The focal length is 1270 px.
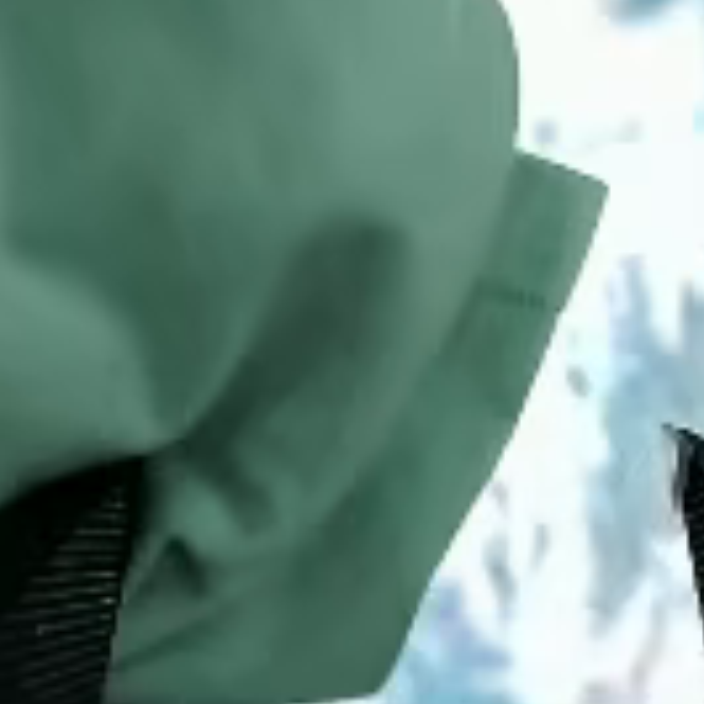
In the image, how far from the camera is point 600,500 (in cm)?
18.6

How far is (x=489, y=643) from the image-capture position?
7.37 inches

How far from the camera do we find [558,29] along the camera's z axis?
0.186 metres

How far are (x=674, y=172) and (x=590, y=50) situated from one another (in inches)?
0.87

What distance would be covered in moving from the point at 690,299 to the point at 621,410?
0.063ft

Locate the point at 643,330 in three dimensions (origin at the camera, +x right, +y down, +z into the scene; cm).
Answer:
(4.3, -0.3, 18.6)

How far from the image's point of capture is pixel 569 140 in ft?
0.610

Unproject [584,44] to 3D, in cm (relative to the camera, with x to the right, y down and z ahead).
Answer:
(3.5, -4.6, 18.6)

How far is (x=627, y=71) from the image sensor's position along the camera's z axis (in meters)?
0.186

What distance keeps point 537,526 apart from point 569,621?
1.5cm

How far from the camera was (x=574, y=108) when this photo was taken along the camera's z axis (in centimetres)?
18.6

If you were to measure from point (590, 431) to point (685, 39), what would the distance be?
0.060 m

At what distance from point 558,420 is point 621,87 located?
0.165 ft

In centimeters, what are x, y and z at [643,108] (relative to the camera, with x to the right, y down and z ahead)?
(4.3, -3.6, 18.5)

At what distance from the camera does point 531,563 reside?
187 millimetres

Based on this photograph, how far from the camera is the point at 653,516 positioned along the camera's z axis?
0.186 metres

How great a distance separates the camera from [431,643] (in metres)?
0.188

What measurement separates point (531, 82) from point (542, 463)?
2.22 inches
